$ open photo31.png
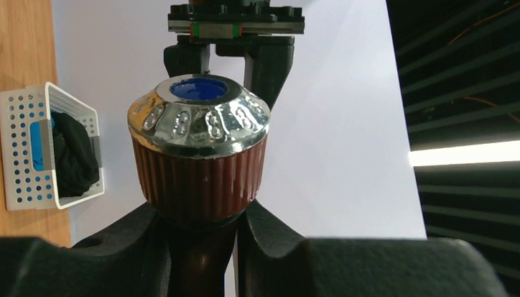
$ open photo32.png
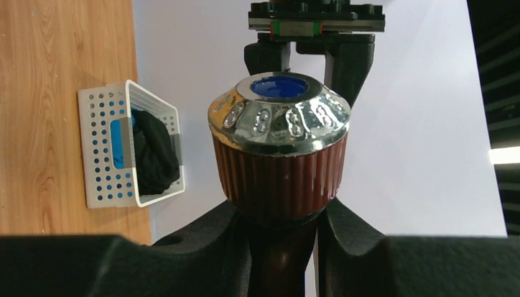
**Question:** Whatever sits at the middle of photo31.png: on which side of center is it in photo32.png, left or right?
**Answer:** right

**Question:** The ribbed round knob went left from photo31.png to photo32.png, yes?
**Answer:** no

